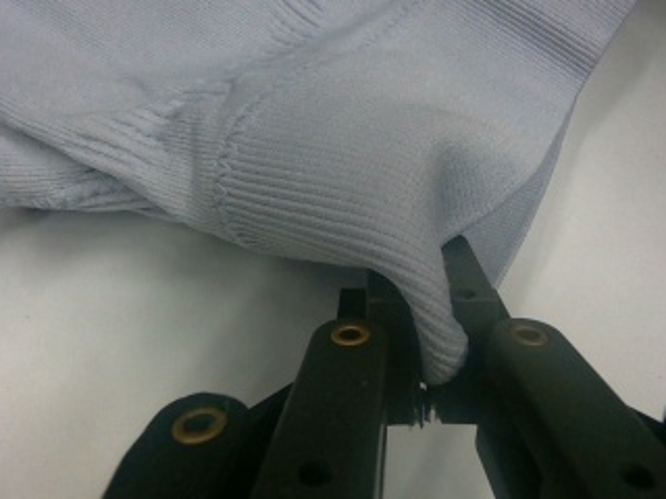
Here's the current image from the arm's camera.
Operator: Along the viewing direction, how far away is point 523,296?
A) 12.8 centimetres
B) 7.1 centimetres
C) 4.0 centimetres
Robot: A)
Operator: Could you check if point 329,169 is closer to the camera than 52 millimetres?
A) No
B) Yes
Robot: A)
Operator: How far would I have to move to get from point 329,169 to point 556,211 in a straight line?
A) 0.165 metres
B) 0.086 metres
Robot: B)
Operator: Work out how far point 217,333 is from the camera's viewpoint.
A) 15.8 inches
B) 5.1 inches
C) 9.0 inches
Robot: B)
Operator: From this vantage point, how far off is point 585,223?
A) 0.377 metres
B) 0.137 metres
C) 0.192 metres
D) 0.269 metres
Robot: B)
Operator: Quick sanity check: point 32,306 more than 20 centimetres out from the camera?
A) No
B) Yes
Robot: A)
